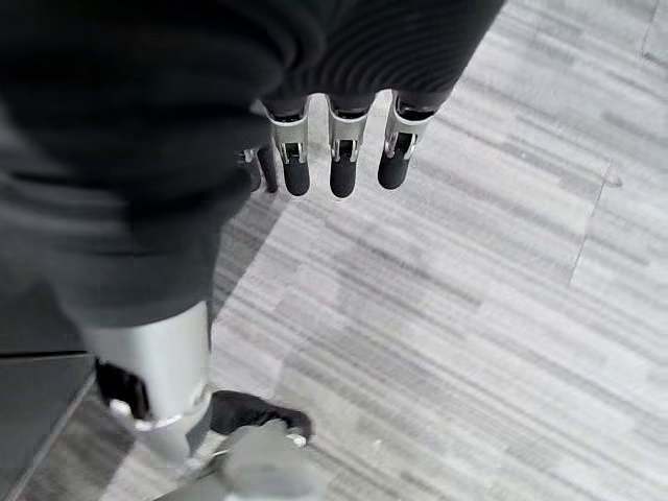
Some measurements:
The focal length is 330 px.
Distance of the spot at (272, 301) from the lens? Give it in cm. Leave out the unit.
58
Relative to the camera, is the spot at (54, 355) nearer than the spot at (631, 177)? (yes/no)
yes
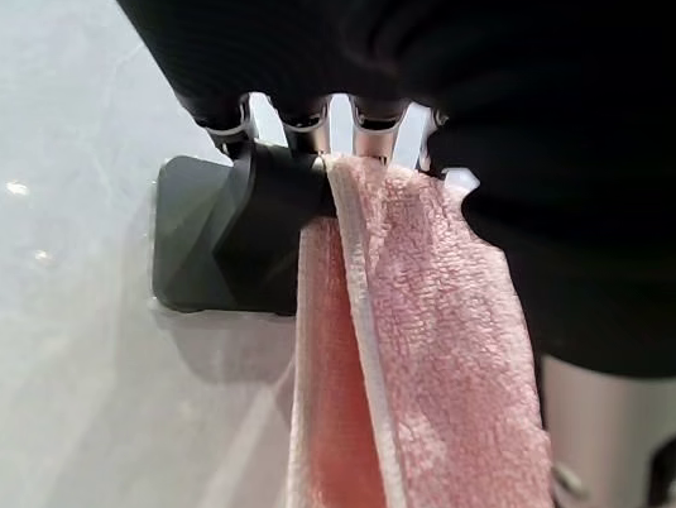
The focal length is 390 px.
Distance of the spot at (319, 225) from the lens? Give it in cm. Leave out the unit.
16
Relative to the camera, is the spot at (143, 288) nearer than the spot at (435, 475)? (yes/no)
no
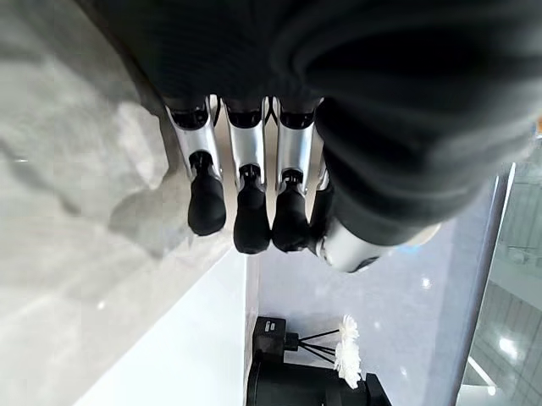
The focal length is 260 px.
Distance of the spot at (177, 187) from the lens? Give it in cm. Leave out the unit.
12
Relative to the camera, is the spot at (206, 198) nearer than the spot at (261, 79)? (yes/no)
no
